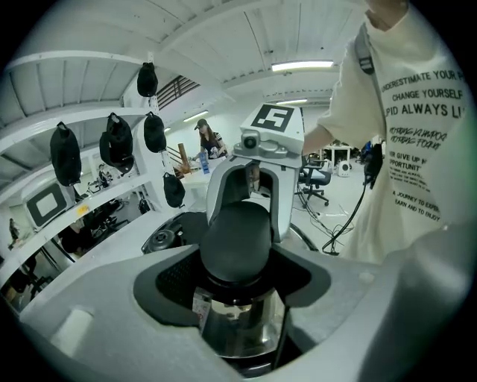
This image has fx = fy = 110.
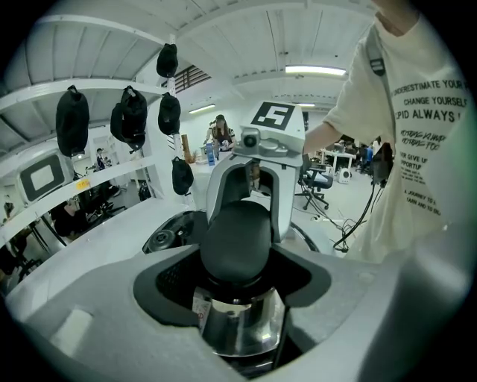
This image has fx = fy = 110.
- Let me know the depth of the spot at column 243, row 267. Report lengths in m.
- The distance between the lens and the spot at column 243, row 267 is 0.08m.
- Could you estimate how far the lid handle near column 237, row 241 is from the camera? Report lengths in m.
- Relative to the camera, the lid handle near column 237, row 241 sits at a depth of 0.09m.
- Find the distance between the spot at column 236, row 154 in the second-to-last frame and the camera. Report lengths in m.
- Along the camera's viewing axis, the spot at column 236, row 154 in the second-to-last frame is 0.16m out.
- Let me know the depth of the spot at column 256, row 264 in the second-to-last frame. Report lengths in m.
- Relative to the camera, the spot at column 256, row 264 in the second-to-last frame sits at a depth of 0.08m.
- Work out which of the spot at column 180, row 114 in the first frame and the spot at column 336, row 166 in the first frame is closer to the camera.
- Between the spot at column 180, row 114 in the first frame and the spot at column 336, row 166 in the first frame, the one that comes first in depth is the spot at column 336, row 166 in the first frame.
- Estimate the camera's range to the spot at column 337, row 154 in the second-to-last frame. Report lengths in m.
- In camera coordinates, the spot at column 337, row 154 in the second-to-last frame has a depth of 2.69m.
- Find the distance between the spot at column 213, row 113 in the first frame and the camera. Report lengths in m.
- The spot at column 213, row 113 in the first frame sits 4.01m from the camera.
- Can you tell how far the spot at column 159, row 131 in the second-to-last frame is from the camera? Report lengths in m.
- The camera depth at the spot at column 159, row 131 in the second-to-last frame is 0.57m.
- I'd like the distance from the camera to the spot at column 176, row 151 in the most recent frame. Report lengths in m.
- The spot at column 176, row 151 in the most recent frame has a depth from the camera of 0.68m.
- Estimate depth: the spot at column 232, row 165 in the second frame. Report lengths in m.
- Seen from the camera, the spot at column 232, row 165 in the second frame lies at a depth of 0.14m.
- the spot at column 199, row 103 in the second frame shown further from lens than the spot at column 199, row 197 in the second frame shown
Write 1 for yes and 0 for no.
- 1
